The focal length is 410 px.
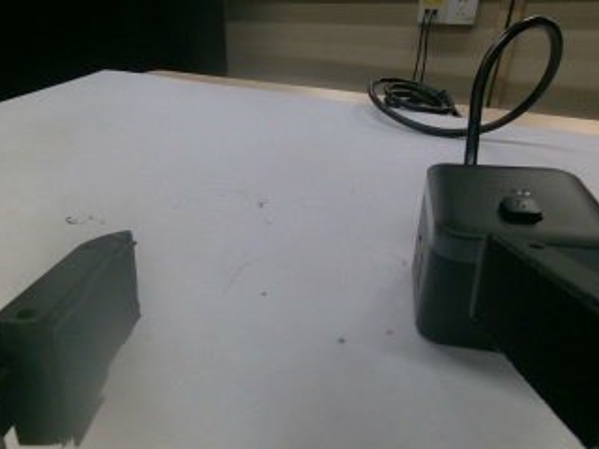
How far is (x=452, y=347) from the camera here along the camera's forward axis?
0.175m

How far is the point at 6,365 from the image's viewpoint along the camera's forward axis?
58 mm

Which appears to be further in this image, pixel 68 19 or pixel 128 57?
pixel 128 57

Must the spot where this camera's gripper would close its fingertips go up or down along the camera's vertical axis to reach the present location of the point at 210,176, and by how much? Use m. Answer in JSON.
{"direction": "up", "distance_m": 0.043}

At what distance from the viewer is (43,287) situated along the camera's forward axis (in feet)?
0.219

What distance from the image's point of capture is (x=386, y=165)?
0.316 metres

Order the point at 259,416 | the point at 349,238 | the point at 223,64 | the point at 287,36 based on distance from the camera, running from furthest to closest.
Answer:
the point at 287,36, the point at 223,64, the point at 349,238, the point at 259,416

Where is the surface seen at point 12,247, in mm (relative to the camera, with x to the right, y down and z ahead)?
(-181, 15, 241)

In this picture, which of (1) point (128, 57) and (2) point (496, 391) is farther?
(1) point (128, 57)

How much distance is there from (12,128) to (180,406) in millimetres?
419

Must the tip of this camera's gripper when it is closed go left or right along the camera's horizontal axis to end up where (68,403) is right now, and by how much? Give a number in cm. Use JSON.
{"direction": "left", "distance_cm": 3.6}

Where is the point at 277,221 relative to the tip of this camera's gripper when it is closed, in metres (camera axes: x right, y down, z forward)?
(-0.014, -0.008, 0.144)

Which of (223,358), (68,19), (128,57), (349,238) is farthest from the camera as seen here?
(128,57)

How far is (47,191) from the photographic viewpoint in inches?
11.76

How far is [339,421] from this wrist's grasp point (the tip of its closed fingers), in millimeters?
76

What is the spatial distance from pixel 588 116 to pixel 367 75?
0.681 m

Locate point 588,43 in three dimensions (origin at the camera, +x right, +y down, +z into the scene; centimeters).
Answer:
(80.7, -50.7, 120.2)

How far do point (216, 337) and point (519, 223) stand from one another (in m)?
0.130

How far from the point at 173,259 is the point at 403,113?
0.932 feet

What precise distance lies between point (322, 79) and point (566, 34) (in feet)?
2.449

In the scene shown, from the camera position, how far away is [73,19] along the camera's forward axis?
0.868 m

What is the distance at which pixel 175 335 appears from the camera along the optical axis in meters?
0.182

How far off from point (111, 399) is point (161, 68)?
1166mm

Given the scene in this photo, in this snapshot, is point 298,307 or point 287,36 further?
point 287,36

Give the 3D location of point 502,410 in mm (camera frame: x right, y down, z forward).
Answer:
(73, 67, 152)

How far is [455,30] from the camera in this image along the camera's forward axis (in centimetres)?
131.7

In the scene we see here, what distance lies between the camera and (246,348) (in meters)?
0.176
